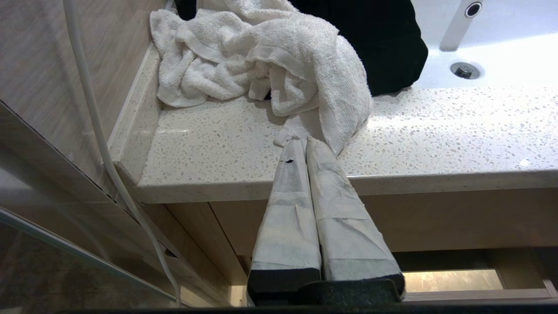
Is pixel x=239, y=76 or pixel x=79, y=169 the nearer one?
Answer: Pixel x=79, y=169.
Is pixel x=5, y=226 or pixel x=136, y=274 the nearer one?
Answer: Pixel x=5, y=226.
Is pixel x=495, y=161 or pixel x=498, y=197 the nearer one?
Answer: Pixel x=495, y=161.
For the log: distance between pixel x=498, y=197 and pixel x=136, y=274?
Answer: 51.6 centimetres.
What's the depth to pixel x=219, y=100?
Answer: 36.1 centimetres.
distance from pixel x=495, y=161 to pixel x=5, y=226?
Answer: 44.3 centimetres.
